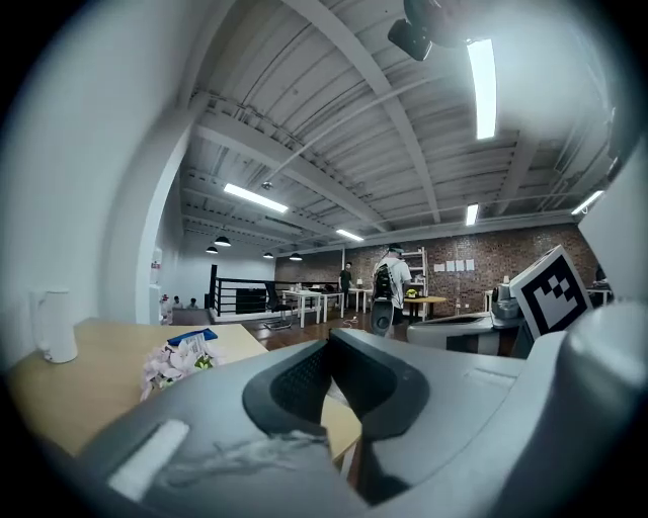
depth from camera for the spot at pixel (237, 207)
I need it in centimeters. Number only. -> 336.7
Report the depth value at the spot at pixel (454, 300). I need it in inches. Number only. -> 131.9
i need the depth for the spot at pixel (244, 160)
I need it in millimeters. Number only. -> 2168
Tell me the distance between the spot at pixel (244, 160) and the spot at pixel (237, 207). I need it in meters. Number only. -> 1.510
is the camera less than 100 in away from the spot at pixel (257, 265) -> Nope
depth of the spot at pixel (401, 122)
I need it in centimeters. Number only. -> 117.3
